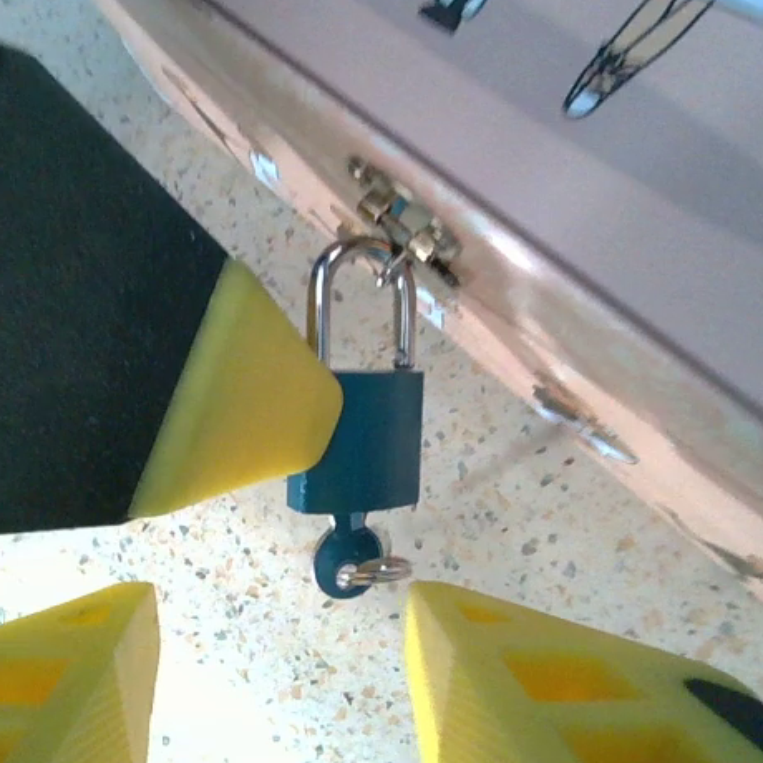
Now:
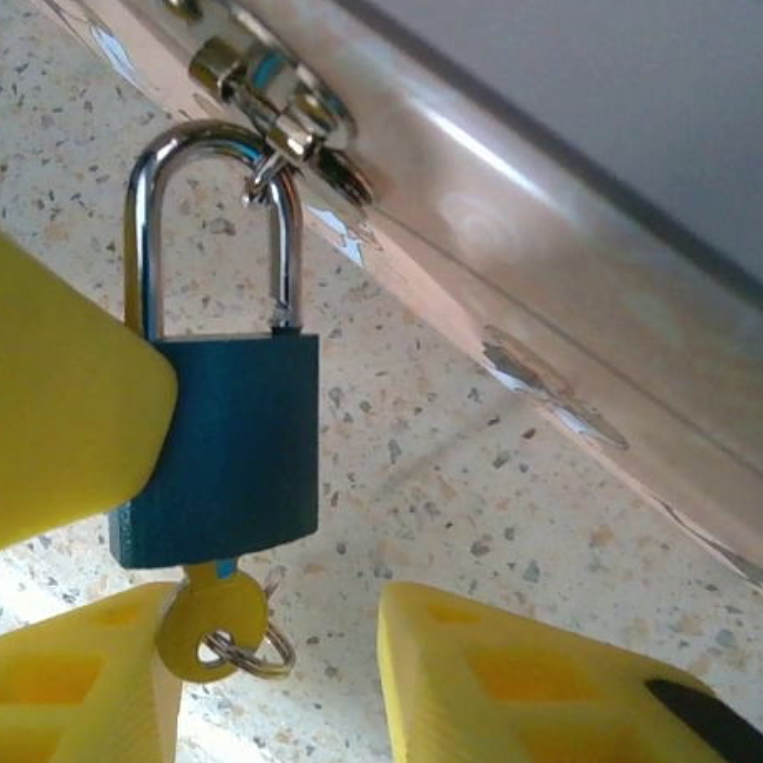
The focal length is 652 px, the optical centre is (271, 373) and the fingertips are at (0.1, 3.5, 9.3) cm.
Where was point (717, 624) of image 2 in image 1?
[719, 617]
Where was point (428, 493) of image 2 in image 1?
[489, 504]
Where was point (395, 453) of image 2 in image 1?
[463, 472]
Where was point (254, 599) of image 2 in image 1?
[374, 546]
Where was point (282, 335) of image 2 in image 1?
[401, 371]
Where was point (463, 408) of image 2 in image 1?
[517, 440]
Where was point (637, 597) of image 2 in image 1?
[654, 593]
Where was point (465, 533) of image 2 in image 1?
[517, 536]
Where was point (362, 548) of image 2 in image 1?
[435, 545]
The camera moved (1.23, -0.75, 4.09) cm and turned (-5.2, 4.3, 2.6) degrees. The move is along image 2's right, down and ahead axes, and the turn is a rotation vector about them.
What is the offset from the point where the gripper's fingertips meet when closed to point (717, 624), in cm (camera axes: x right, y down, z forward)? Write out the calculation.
In image 1: (719, 617)
Lens distortion: small
With the camera's turn undone = (719, 617) rotated by (5.2, -4.3, -2.6) degrees = (648, 524)
Parallax in y = 524 - 624 = -100 px
Pixels from centre = 524 - 373 = 151 px
Depth = (focal length * move down - pixels from centre * move ahead) / parallax = (652 * (-0.75) - 151 * 4.09) / (-100) = (-489 - 617.59) / (-100) = -1106.59 / (-100) = 11.1 cm
Right of the camera = (x - centre x) * depth / focal length = (717 - 271) * 11.1 / 652 = 7.6 cm
Down from the camera = (y - centre y) * depth / focal length = (624 - 373) * 11.1 / 652 = 4.3 cm
Offset = (right, down, depth) - fingertips = (7.6, 4.3, 11.1) - (0.1, 3.5, 9.3) = (7.5, 0.8, 1.8) cm
Is that point where the fingertips would close? no
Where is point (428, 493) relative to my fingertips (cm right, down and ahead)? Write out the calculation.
In image 1: (489, 504)
Lens distortion: small
With the camera's turn undone = (489, 504) rotated by (5.2, -4.3, -2.6) degrees = (438, 433)
Parallax in y = 433 - 493 = -60 px
Pixels from centre = 433 - 373 = 60 px
Depth = (focal length * move down - pixels from centre * move ahead) / parallax = (652 * (-0.75) - 60 * 4.09) / (-60) = (-489 - 245.4) / (-60) = -734.4 / (-60) = 12.2 cm
Right of the camera = (x - centre x) * depth / focal length = (428 - 271) * 12.2 / 652 = 2.9 cm
Down from the camera = (y - centre y) * depth / focal length = (493 - 373) * 12.2 / 652 = 2.2 cm
Offset = (right, down, depth) - fingertips = (2.9, 2.2, 12.2) - (0.1, 3.5, 9.3) = (2.8, -1.3, 2.9) cm
Is that point where the fingertips would close? no
